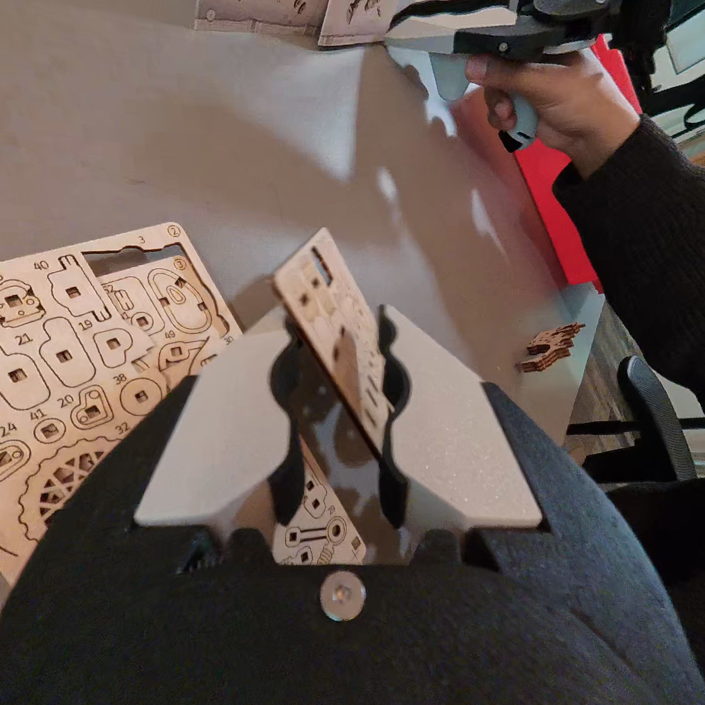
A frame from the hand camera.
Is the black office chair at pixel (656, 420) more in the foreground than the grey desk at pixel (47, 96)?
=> No
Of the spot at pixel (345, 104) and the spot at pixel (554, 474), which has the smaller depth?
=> The spot at pixel (554, 474)
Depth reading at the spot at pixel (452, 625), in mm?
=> 49 millimeters
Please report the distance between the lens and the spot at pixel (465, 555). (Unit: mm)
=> 68 millimeters
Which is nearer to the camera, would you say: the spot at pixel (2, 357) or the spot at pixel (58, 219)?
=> The spot at pixel (2, 357)
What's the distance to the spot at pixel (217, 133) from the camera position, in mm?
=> 179 millimeters
